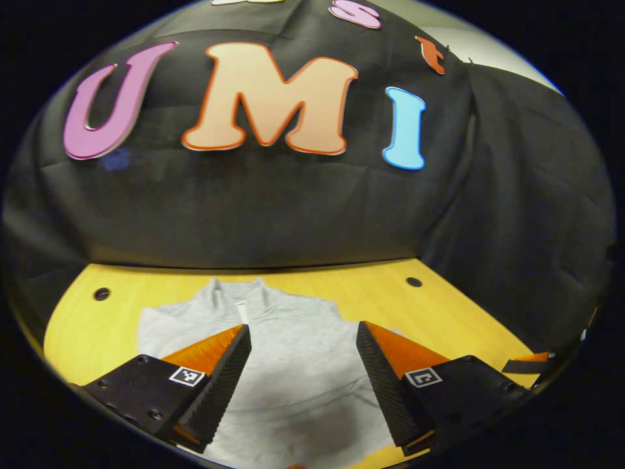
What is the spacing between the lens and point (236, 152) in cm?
34.7

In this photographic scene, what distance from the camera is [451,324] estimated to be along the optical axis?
1.226 feet

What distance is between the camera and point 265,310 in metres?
0.38

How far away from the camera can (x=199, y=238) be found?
405 mm

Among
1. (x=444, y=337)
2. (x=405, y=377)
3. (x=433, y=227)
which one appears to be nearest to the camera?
(x=405, y=377)

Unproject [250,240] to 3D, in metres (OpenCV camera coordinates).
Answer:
(-0.138, 0.015, 0.447)

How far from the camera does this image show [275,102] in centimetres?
31.7

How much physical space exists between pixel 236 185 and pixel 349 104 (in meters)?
0.31

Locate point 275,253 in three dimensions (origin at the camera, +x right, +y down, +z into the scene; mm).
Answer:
(-86, 51, 478)

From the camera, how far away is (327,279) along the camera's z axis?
511mm

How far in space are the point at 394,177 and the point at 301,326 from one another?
1.442 feet

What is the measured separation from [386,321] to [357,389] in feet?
0.65

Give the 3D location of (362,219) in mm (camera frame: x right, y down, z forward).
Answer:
(123, -41, 503)

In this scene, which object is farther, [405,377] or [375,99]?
[375,99]

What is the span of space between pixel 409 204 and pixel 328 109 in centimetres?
35.2

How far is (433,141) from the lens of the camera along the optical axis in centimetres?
45.6

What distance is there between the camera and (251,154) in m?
0.36

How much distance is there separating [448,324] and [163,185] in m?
0.71

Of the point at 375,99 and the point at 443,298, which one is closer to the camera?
the point at 375,99

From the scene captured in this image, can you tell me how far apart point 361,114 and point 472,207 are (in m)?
0.48

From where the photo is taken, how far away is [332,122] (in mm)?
376

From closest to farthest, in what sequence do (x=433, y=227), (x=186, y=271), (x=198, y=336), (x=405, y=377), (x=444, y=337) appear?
(x=405, y=377) < (x=198, y=336) < (x=444, y=337) < (x=186, y=271) < (x=433, y=227)

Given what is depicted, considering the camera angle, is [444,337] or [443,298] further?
[443,298]
